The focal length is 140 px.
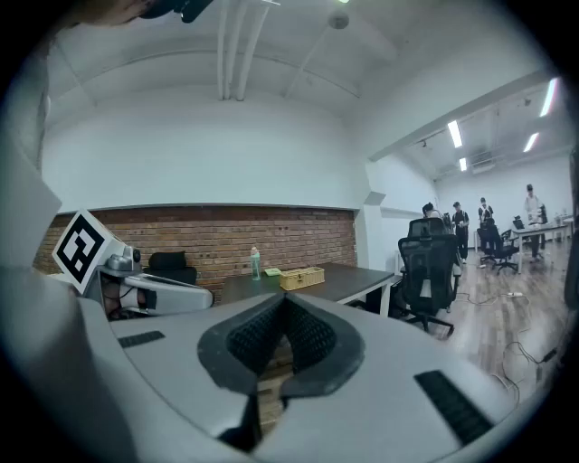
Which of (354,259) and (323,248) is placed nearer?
(323,248)

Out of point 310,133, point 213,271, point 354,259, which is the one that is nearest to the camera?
point 213,271

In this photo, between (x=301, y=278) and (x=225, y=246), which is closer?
(x=301, y=278)

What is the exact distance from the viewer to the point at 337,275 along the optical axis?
1.06 metres

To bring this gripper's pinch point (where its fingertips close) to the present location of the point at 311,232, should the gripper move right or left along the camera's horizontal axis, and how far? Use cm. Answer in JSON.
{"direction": "right", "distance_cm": 28.8}

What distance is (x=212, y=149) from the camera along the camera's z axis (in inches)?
44.33

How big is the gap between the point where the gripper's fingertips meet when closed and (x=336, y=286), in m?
0.85

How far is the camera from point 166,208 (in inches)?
40.96

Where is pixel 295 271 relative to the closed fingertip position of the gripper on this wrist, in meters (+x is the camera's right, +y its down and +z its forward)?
(0.061, 0.268, 0.837)

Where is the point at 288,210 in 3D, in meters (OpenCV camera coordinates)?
(0.004, -0.182, 1.506)

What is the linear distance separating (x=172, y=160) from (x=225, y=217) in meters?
0.76

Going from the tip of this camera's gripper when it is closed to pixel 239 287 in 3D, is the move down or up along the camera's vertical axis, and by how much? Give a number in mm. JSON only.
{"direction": "down", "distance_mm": 390}

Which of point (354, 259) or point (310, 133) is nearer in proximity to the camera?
point (310, 133)

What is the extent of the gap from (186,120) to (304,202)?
1.57 metres

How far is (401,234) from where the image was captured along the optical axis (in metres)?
2.32

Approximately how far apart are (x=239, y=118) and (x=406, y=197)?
3.51 m

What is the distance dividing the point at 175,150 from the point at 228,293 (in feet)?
4.47

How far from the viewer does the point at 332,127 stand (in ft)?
5.95

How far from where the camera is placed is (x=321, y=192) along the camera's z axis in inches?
60.93

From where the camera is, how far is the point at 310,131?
1.62 m

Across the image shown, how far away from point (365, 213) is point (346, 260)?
2.266 feet

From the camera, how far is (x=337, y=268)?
129.8 cm

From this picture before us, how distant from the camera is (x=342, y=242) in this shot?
175.3 centimetres

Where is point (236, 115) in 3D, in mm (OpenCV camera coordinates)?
(-582, -1268, 1249)

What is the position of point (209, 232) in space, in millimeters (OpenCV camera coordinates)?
(-734, 59, 1180)

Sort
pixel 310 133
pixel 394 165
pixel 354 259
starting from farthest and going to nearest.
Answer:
pixel 394 165 > pixel 354 259 > pixel 310 133

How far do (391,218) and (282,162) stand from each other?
2.24 metres
